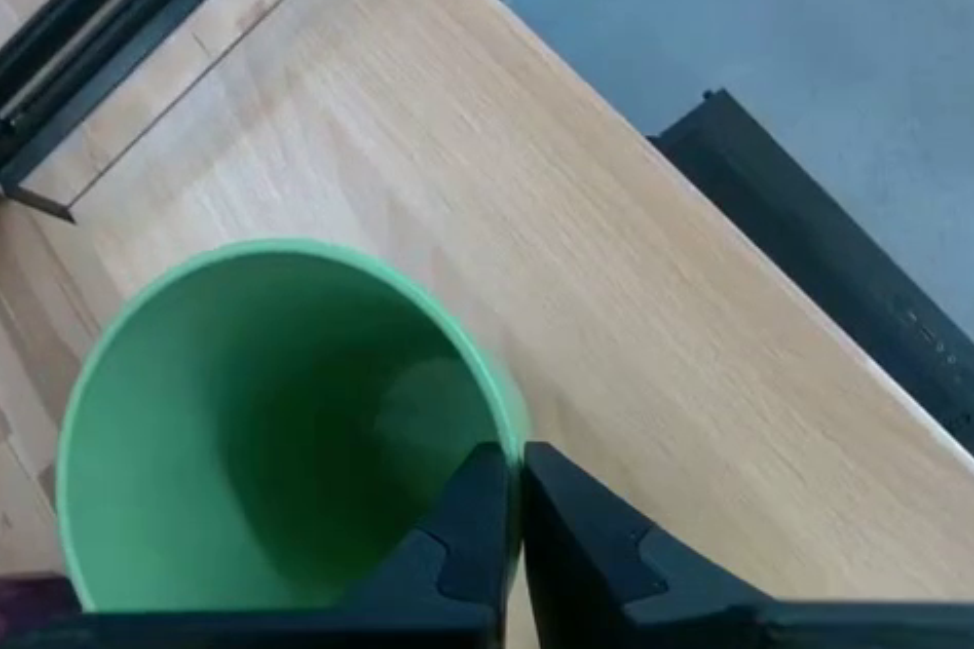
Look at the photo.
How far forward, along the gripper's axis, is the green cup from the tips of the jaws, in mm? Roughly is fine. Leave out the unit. 44
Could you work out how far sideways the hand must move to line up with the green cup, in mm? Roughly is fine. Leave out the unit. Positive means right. -49
